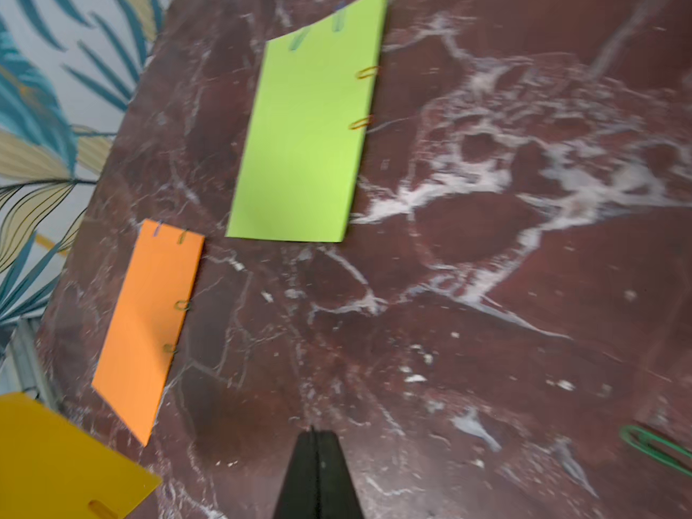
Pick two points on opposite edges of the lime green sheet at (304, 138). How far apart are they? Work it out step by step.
Actual span: about 21.1 cm
Endpoints: (284, 240), (329, 15)
Span in the image = sqrt((329 - 284)^2 + (240 - 15)^2) = 229 px
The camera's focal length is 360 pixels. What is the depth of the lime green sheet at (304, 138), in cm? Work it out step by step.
Distance = focal length * actual span / span in the image = 360 * 21.1 / 229 = 33.2 cm
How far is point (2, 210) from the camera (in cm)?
61.5
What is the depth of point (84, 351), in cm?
50.0
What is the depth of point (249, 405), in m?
0.301
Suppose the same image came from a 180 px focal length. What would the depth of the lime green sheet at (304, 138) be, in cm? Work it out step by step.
Distance = focal length * actual span / span in the image = 180 * 21.1 / 229 = 16.6 cm
